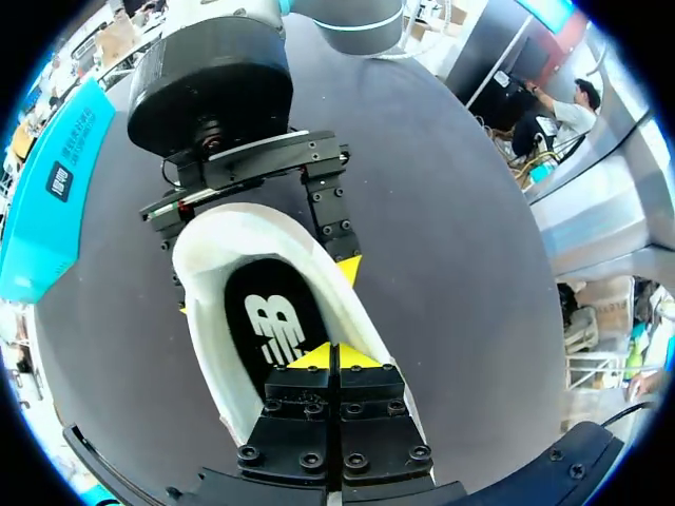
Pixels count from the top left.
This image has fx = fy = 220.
Query: Which one's further back, the black insole @ (269, 327) or point (173, 335)? Answer in a sentence.
Result: Point (173, 335) is the more distant one.
Query: How far does point (463, 394) lie from the point of view of this shot? No need to be exact. Tell me briefly.
Result: Depth: 17 centimetres.
Query: Which one's further back, point (386, 260) or point (324, 244)? Tell me briefly.
Result: Point (386, 260), by depth.
